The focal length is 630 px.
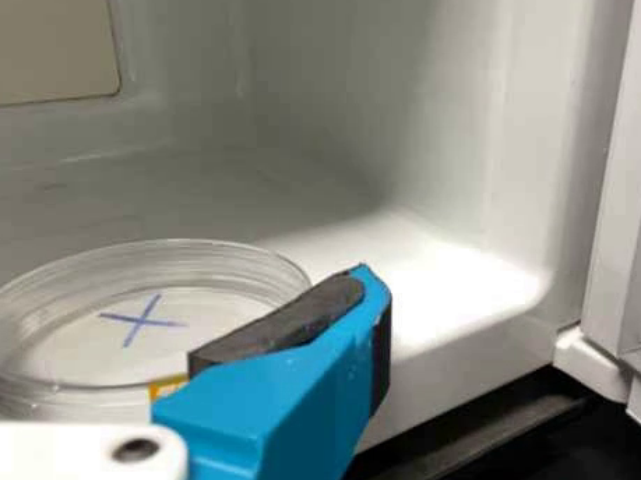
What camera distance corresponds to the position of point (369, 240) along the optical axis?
27.7 centimetres

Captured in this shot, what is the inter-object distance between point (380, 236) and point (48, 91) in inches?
8.66

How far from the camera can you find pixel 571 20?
0.190 m

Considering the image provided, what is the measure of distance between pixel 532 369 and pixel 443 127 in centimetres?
10.2

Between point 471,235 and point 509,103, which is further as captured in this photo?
point 471,235

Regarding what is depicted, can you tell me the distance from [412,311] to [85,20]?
0.878ft

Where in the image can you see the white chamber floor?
(458, 289)

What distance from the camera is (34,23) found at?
352 mm

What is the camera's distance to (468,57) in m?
0.232

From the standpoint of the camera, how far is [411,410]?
21.2cm

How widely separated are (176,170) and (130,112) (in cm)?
5.9

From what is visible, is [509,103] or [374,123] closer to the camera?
[509,103]

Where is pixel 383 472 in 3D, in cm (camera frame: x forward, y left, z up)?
(21.6, -2.1, -7.9)

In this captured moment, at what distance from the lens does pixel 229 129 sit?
419 mm

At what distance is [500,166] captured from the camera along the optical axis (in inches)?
9.15

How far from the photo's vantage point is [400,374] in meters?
0.203

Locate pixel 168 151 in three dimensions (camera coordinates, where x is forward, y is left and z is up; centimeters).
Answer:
(40.0, 9.6, 5.6)

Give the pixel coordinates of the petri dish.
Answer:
[130, 331]
